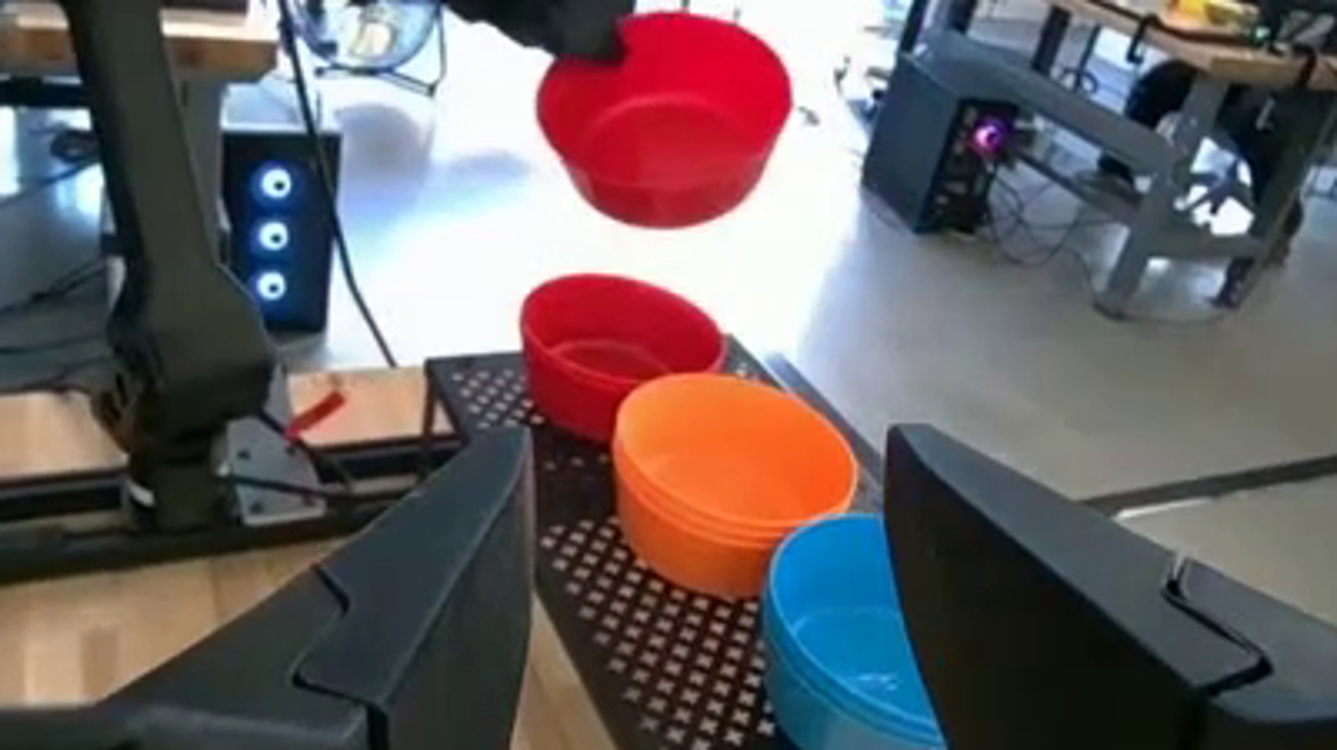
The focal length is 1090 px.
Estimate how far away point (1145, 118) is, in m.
3.560
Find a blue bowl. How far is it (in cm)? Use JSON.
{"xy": [831, 611], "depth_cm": 49.2}
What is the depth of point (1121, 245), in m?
3.671
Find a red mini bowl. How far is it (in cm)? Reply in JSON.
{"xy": [661, 121], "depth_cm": 46.7}
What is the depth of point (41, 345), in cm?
215.7
